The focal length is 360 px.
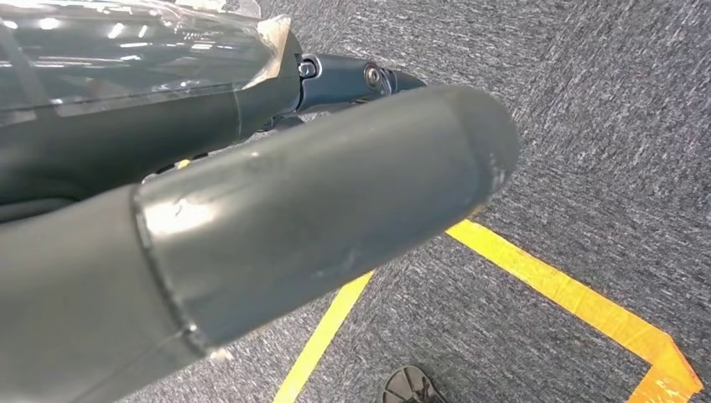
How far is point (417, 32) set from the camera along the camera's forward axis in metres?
0.623

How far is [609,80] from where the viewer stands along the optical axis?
0.465 m

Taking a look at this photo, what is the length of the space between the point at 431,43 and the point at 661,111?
33.6 cm

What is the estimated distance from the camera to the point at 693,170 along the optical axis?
1.325ft

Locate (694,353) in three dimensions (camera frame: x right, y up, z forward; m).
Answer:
(0.354, -0.161, 0.375)

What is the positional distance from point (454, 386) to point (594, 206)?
0.953 feet

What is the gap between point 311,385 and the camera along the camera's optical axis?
1.892 ft

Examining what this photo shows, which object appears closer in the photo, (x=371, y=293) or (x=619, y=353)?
(x=619, y=353)

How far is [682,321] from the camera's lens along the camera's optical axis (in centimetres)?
38.2

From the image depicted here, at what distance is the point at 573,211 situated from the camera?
1.485 feet

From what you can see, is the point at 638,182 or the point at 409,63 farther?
the point at 409,63

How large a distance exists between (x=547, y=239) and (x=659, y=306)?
0.422ft

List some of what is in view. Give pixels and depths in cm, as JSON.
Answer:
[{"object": "grey floor", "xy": [588, 127], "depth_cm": 46.5}]

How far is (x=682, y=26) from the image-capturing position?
44.0cm

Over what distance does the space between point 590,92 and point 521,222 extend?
19.2cm

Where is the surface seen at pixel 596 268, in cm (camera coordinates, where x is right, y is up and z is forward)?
(28.9, -8.3, 42.9)

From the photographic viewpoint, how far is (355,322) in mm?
562
